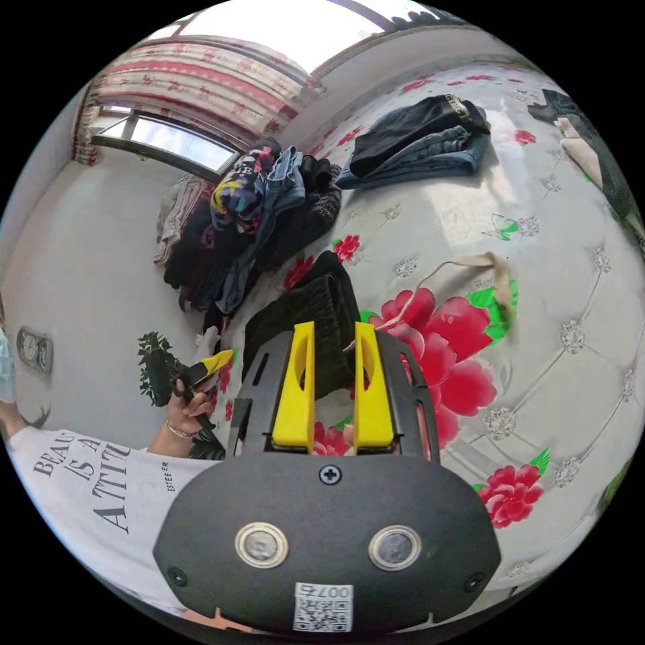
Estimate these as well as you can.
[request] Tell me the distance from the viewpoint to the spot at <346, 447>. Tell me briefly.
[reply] 9.5 inches from the camera.
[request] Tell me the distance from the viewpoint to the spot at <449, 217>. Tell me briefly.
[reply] 8.4 inches from the camera.
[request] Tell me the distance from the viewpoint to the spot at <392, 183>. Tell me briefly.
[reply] 12.5 inches from the camera.
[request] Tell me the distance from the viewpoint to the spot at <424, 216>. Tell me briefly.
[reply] 9.7 inches from the camera.
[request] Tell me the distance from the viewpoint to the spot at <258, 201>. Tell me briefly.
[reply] 13.9 inches from the camera.
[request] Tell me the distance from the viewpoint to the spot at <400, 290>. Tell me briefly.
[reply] 9.9 inches from the camera.
